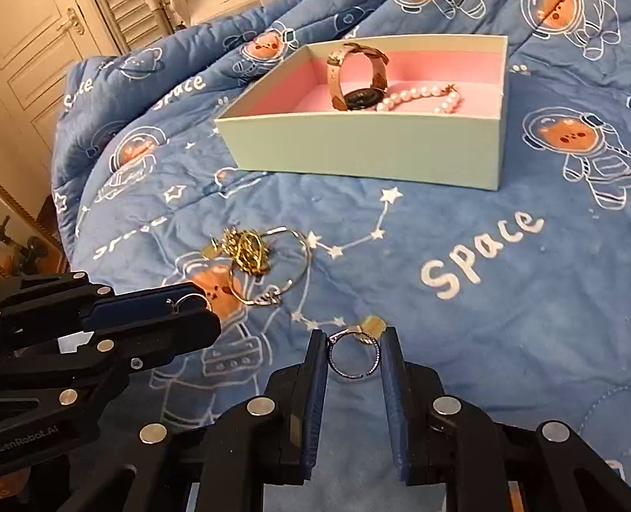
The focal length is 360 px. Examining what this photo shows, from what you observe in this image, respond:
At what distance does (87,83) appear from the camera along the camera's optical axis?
35.0 centimetres

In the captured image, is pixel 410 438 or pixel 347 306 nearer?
pixel 410 438

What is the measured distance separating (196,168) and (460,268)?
0.782 ft

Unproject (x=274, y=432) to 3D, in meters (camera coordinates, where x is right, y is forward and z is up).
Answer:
(-0.010, 0.076, -0.041)

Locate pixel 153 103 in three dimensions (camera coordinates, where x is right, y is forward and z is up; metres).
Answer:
(-0.209, 0.389, 0.187)

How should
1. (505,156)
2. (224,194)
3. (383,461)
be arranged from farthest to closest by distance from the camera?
1. (224,194)
2. (505,156)
3. (383,461)

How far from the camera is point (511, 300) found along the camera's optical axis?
142 millimetres

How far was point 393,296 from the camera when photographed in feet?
0.541

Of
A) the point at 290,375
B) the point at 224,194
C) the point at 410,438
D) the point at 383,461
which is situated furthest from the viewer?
the point at 224,194

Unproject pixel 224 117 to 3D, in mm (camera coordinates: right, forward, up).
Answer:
(-71, 253, 104)

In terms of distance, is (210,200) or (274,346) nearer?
(274,346)

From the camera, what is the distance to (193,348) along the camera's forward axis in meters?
0.139

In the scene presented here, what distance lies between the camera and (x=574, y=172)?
173 millimetres

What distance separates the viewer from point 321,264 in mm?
191

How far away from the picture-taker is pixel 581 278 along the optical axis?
0.439ft

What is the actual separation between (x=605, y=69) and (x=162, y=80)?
1.579 ft

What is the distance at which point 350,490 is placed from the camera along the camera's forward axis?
11.5cm

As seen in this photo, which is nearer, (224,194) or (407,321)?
(407,321)

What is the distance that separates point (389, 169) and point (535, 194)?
0.089 metres

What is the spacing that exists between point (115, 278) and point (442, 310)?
0.722ft

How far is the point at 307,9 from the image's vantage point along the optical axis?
342mm

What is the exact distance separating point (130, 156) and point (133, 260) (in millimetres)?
176

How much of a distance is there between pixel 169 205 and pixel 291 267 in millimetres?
140
